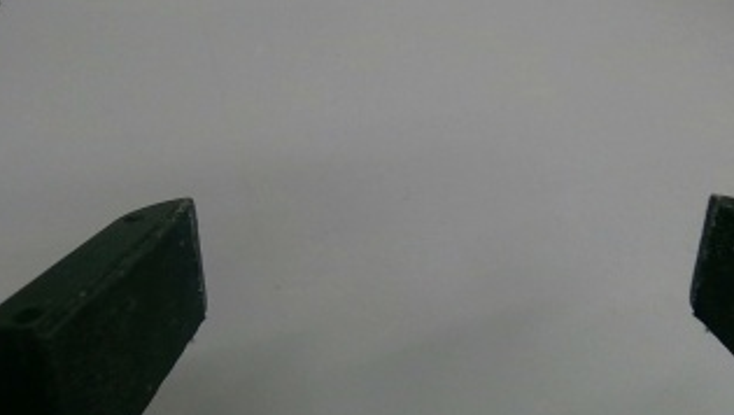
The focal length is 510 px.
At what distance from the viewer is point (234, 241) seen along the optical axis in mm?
168

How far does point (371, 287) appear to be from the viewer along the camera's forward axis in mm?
162

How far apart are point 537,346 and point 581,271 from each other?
3.6 cm

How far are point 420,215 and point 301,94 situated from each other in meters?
0.079

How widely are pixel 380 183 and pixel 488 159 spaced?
1.89 inches

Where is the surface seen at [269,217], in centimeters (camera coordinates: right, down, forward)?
(-3.3, 0.3, 17.6)

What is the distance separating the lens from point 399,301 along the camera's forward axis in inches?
6.27

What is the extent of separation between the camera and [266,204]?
179mm

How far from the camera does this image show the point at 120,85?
0.691 feet

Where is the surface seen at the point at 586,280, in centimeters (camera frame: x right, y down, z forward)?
(7.5, 2.5, 17.1)

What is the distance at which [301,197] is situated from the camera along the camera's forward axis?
183 millimetres

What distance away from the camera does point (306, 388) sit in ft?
0.459

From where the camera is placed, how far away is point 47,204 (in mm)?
169

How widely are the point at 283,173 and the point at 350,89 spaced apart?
59 mm

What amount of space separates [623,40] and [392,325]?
22.7 centimetres

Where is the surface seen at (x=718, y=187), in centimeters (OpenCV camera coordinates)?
(15.1, -0.8, 20.8)

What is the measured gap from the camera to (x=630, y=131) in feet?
0.744

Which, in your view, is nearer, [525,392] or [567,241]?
[525,392]

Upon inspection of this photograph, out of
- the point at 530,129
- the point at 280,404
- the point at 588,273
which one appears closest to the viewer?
the point at 280,404

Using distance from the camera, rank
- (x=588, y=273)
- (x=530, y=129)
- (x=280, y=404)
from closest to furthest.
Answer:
(x=280, y=404), (x=588, y=273), (x=530, y=129)

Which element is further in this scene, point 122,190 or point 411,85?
point 411,85

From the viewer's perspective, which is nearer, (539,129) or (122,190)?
(122,190)

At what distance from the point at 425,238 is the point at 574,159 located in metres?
0.083
